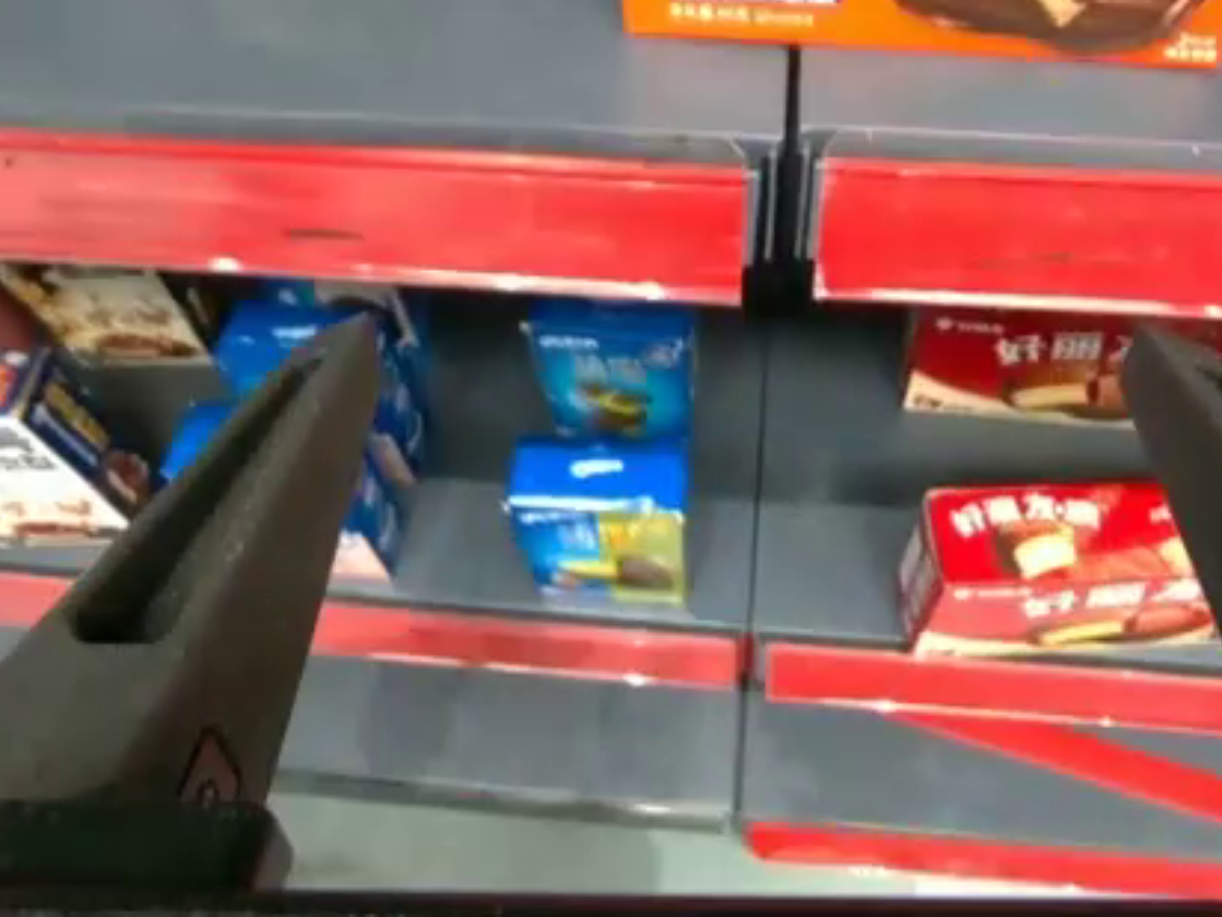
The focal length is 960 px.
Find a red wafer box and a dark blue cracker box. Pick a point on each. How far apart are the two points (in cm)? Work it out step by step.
Red wafer box: pixel (1045, 565), depth ≈ 53.1 cm
Dark blue cracker box: pixel (597, 491), depth ≈ 53.9 cm
Gap across the image ≈ 25.2 cm
Depth gap = 53.9 - 53.1 = 0.8 cm
Straight-line distance = √(gap across the image² + depth gap²) = √(25.2² + 0.8²) = 25.2 cm
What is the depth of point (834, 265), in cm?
30.2
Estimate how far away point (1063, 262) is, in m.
0.301
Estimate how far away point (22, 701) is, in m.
0.070
